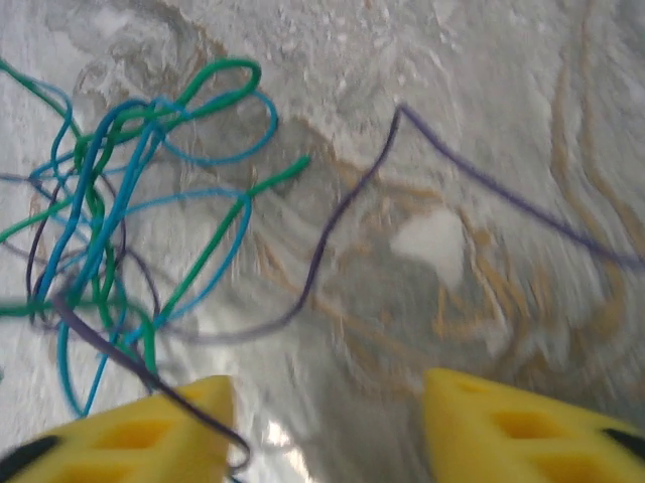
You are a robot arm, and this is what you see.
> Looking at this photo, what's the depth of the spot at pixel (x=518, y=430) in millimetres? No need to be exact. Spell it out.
Seventy-three millimetres
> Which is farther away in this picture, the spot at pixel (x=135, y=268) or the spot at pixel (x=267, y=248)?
The spot at pixel (x=135, y=268)
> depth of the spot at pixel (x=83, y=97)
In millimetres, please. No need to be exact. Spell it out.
Two hundred thirteen millimetres
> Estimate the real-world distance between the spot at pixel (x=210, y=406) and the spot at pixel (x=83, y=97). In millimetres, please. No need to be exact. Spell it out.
Two hundred seven millimetres
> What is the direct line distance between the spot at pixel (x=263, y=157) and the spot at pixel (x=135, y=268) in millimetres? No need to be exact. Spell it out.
Seventy millimetres
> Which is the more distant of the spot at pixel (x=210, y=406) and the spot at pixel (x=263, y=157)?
The spot at pixel (x=263, y=157)
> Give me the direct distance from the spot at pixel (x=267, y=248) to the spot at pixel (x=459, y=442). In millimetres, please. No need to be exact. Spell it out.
Eighty-one millimetres
